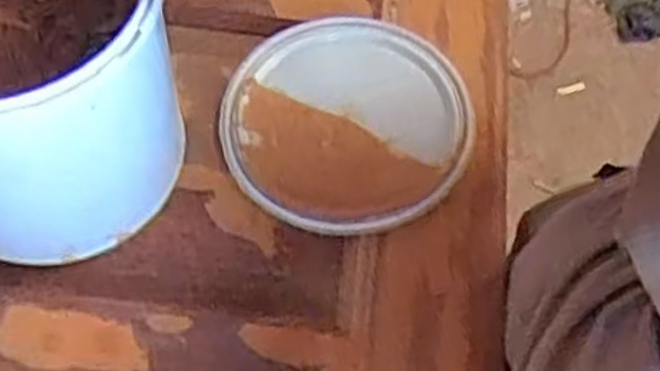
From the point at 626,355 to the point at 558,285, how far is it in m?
0.09

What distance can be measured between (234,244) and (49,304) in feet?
0.41

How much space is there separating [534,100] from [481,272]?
1.26 metres

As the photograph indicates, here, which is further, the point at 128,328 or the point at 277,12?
the point at 277,12

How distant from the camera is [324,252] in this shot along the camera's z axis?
2.021 feet

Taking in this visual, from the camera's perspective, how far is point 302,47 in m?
0.69

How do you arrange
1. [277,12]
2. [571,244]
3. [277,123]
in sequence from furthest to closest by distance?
[277,12] > [277,123] > [571,244]

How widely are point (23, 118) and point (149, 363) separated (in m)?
0.19

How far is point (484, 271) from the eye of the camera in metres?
0.61

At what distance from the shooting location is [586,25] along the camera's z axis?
1930 millimetres

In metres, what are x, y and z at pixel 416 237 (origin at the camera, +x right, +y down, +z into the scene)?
(0.058, 0.034, 0.614)

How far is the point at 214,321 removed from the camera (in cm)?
59.2

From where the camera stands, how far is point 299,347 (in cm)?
58.6

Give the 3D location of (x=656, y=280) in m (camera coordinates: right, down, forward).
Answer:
(0.134, 0.039, 0.377)

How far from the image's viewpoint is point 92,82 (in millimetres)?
461

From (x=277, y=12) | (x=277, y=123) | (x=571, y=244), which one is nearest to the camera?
(x=571, y=244)

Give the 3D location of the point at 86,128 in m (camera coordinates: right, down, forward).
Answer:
(-0.129, -0.031, 0.485)

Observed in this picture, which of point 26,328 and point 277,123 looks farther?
point 277,123

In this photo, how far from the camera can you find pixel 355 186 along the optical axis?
63.2 cm

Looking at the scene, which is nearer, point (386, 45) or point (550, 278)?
point (550, 278)

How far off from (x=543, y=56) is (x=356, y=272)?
136.1cm

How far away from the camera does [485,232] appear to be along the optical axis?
0.62m

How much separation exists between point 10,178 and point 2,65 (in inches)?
3.58
